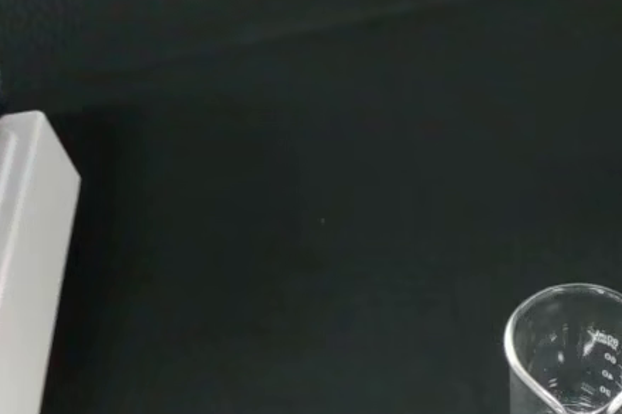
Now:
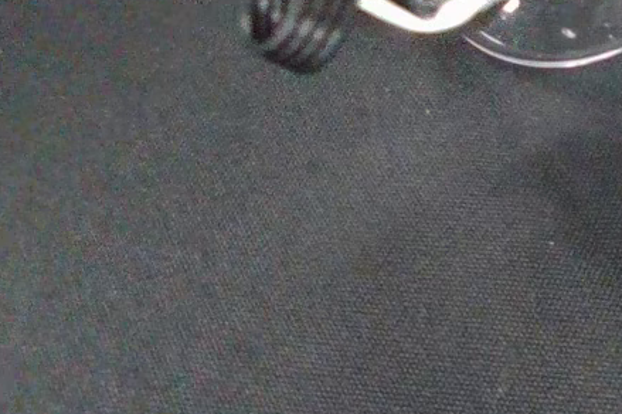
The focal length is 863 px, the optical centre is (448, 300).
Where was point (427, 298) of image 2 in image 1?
out of view
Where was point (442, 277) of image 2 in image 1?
out of view
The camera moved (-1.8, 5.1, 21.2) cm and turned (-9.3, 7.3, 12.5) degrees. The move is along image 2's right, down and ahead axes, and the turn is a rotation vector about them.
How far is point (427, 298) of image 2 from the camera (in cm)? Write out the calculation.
Same point in image 1: out of view, so can't triangulate
Depth by eye ≈ 13.9 cm
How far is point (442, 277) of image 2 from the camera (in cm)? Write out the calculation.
Same point in image 1: out of view, so can't triangulate
Depth by eye ≈ 14.0 cm
